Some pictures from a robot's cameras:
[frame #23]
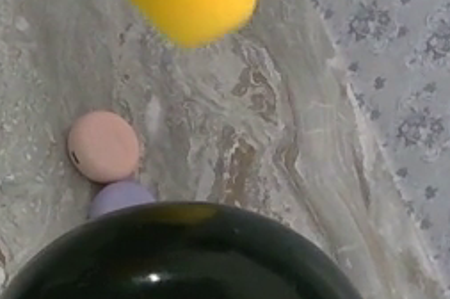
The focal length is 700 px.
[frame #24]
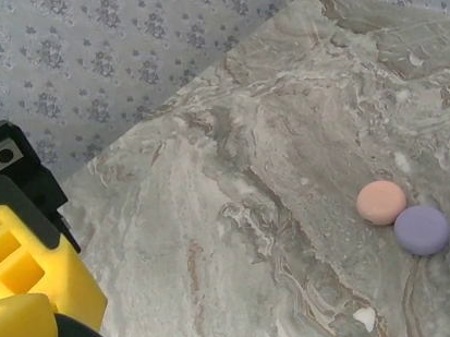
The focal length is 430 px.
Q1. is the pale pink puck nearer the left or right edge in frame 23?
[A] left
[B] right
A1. A

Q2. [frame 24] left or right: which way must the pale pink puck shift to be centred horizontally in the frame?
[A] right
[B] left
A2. B

